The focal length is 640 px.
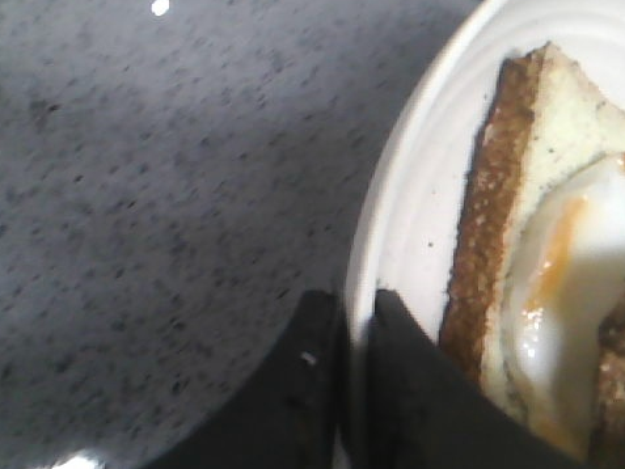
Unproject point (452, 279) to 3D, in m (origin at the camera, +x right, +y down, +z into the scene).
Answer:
(0.034, 0.011, 0.156)

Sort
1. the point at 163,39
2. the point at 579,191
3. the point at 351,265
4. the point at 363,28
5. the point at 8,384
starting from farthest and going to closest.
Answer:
the point at 363,28 > the point at 163,39 > the point at 8,384 > the point at 579,191 > the point at 351,265

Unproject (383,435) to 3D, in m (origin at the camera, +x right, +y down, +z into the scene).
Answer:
(0.010, 0.028, 0.092)

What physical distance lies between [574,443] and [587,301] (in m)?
0.031

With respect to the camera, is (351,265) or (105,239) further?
(105,239)

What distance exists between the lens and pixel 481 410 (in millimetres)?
80

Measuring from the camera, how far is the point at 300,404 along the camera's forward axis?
8.2 cm

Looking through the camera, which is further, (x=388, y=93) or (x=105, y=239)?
(x=388, y=93)

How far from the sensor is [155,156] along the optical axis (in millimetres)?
200

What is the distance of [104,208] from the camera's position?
0.193 meters

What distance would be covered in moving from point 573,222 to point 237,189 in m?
0.107

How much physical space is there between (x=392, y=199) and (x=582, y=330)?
0.205ft

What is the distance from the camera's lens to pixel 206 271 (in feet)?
0.669

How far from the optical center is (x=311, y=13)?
0.227 meters

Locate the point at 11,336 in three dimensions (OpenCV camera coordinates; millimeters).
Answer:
(-80, 27, 181)

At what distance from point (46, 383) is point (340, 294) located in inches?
3.40

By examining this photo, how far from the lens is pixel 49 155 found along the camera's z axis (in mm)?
188

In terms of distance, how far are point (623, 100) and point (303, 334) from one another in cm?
13.3

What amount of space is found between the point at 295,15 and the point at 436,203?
0.348 feet

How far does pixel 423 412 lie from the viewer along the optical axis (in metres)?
0.079

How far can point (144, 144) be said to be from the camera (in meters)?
0.199

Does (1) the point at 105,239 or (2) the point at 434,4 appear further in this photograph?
(2) the point at 434,4

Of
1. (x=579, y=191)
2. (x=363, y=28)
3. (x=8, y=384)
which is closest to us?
(x=579, y=191)
